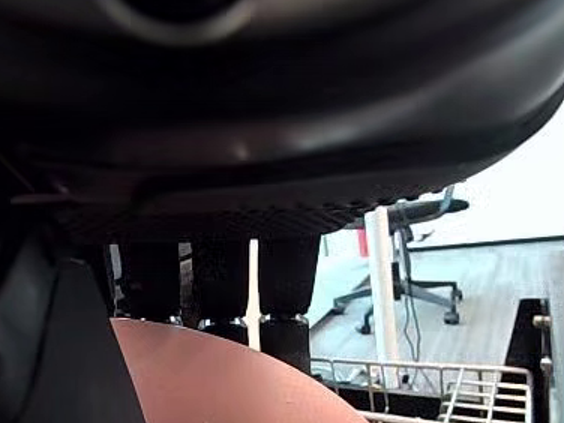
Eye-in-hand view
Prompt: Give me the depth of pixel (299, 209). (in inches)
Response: 3.1 in

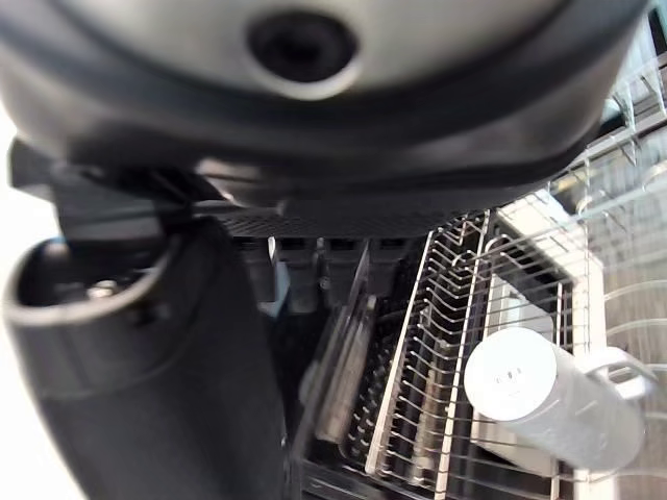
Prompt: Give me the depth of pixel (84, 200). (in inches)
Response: 2.1 in

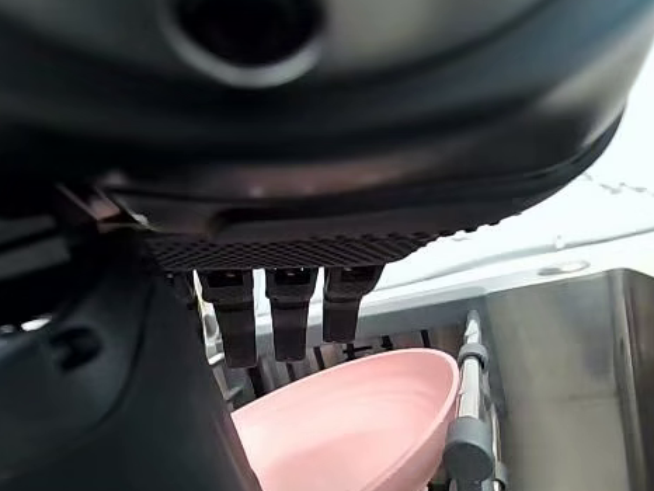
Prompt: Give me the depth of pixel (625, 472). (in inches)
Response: 11.5 in

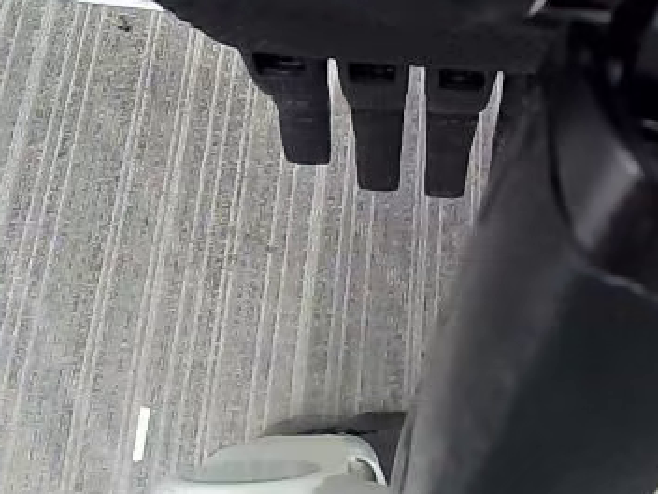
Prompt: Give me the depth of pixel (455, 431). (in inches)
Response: 2.8 in

